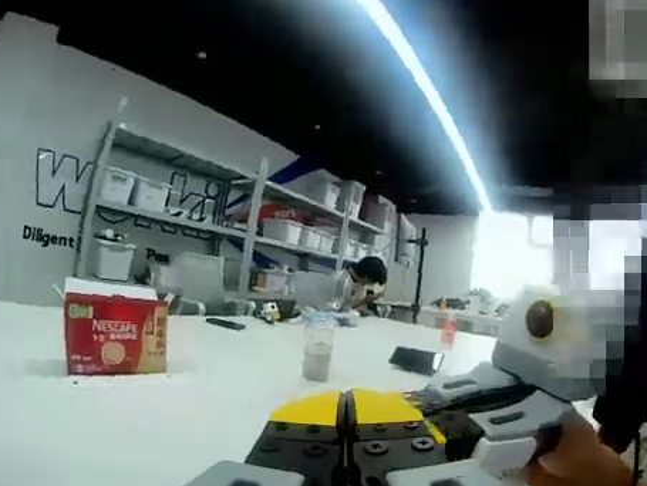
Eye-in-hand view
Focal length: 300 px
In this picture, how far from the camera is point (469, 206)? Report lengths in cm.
493.7 cm
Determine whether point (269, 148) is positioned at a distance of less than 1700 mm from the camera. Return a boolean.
false
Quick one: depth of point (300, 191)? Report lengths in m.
4.176 m
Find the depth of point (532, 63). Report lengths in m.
1.535 m
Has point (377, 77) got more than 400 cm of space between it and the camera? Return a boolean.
false
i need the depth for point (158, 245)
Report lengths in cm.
258.8 cm
